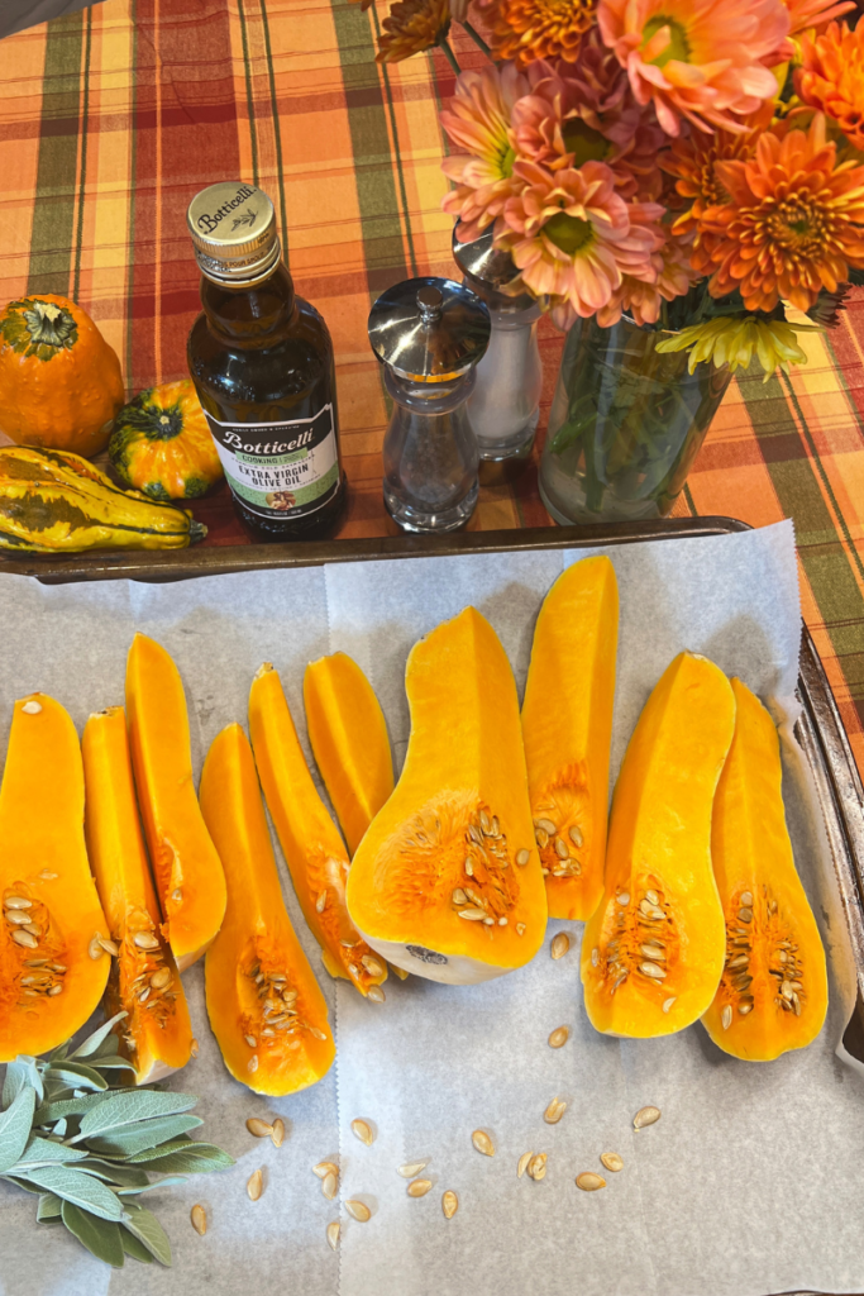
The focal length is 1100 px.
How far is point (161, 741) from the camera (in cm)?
43.5
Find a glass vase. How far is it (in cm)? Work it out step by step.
Pixel: (625, 424)
Opposite edges: (586, 520), (660, 330)
Apparent size = sqrt((660 - 586)^2 + (520 - 330)^2) = 204 px
Real size ≈ 8.2 cm
Depth = focal length * real size / apparent size = 1100 * 8.2 / 204 = 44.2 cm
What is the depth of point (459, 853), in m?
0.410
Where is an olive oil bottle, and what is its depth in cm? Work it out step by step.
Pixel: (265, 371)
Opposite edges: (223, 184), (299, 539)
Apparent size = sqrt((299 - 223)^2 + (539 - 184)^2) = 363 px
Real size ≈ 13.9 cm
Depth = focal length * real size / apparent size = 1100 * 13.9 / 363 = 42.1 cm
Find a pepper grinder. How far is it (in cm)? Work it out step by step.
Pixel: (430, 399)
Opposite edges: (430, 277), (430, 529)
Apparent size = 529 - 277 = 252 px
Real size ≈ 10.0 cm
Depth = focal length * real size / apparent size = 1100 * 10.0 / 252 = 43.7 cm
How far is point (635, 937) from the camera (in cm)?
40.9
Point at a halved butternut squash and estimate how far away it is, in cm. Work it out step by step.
Pixel: (662, 862)
Opposite edges: (639, 1035), (693, 654)
Apparent size = sqrt((693 - 639)^2 + (1035 - 654)^2) = 385 px
Real size ≈ 14.5 cm
Depth = focal length * real size / apparent size = 1100 * 14.5 / 385 = 41.4 cm
